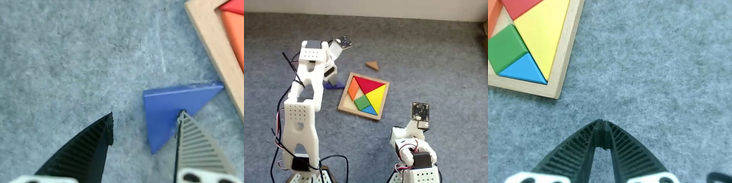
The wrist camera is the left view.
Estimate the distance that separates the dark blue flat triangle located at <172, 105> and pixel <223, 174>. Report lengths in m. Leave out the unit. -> 0.052
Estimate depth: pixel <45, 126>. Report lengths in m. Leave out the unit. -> 0.142
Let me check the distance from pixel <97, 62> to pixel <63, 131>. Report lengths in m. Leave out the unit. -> 0.058
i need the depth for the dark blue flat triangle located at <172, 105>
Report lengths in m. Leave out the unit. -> 0.122
